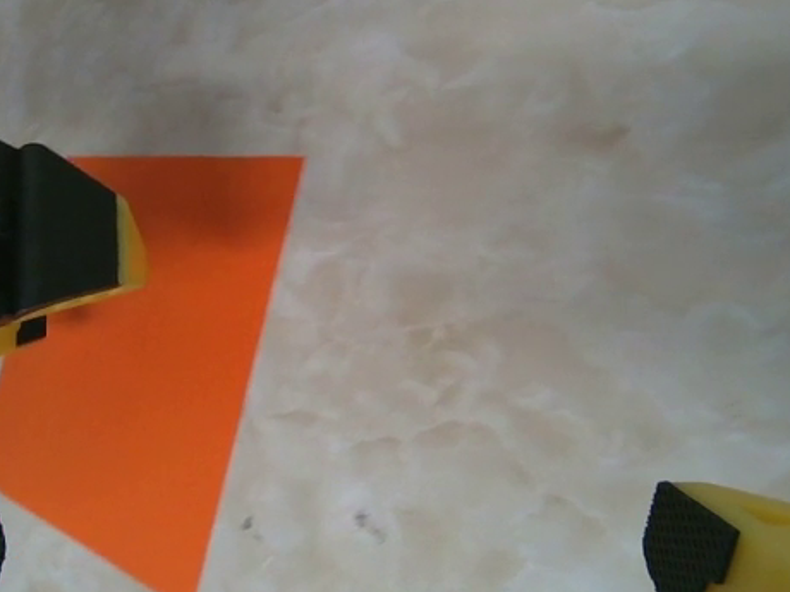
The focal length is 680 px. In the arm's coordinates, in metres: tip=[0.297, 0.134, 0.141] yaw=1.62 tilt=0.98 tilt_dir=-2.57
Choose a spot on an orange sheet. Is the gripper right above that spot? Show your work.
Orange sheet: at (109, 433)
Where the gripper would land: (596, 513)
Gap right in the image ≈ -0.224 m
Gap up in the image ≈ 0.038 m
Image right, in the arm's axes = (cos(yaw), sin(yaw)) = (cos(1.62), sin(1.62)) = (-0.049, 0.999)
Image up, in the arm's axes = (-sin(yaw), cos(yaw)) = (-0.999, -0.049)
Move = gap right · image right + gap up · image up = -0.224 · (-0.049, 0.999) + 0.038 · (-0.999, -0.049) = (-0.027, -0.226) m
Goal = tip + move = (0.297, 0.134) + (-0.027, -0.226) = (0.270, -0.092) m
Length of the move = √((-0.027)² + (-0.226)²) = 0.228 m
Lined up (within 0.02 m)? 0.228 ≥ 0.02, so no
